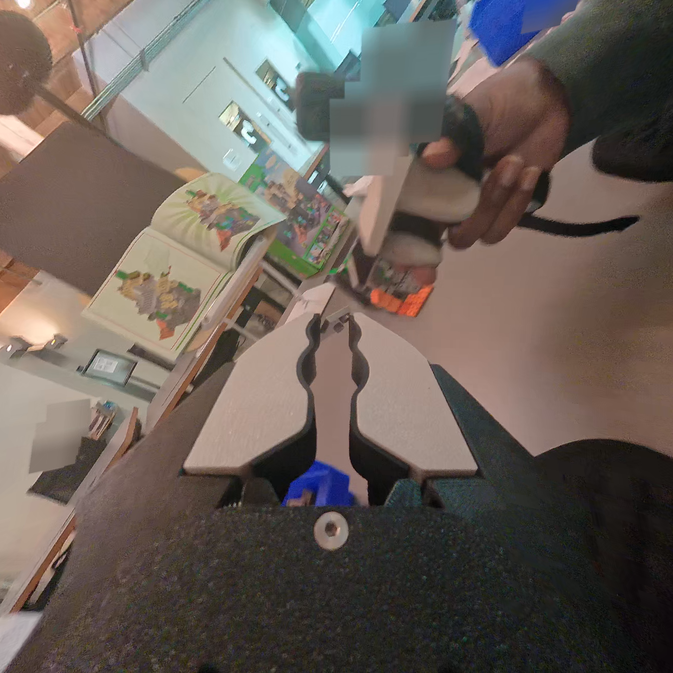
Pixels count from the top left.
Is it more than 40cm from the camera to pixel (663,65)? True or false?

False

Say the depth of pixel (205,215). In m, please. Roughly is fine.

0.52m from the camera.

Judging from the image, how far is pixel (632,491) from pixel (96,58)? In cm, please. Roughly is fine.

Roughly 571cm.

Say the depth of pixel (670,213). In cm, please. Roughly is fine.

It's about 21cm away.

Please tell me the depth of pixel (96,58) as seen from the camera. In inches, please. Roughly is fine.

Pixel (96,58) sits about 136in away.

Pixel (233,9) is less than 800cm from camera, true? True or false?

True

